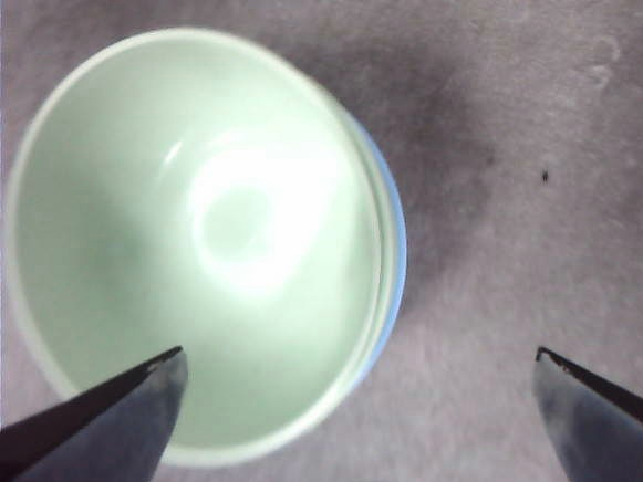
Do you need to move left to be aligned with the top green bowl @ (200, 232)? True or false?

True.

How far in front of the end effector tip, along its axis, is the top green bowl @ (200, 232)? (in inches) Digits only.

4.3

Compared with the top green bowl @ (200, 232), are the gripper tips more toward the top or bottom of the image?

Bottom.

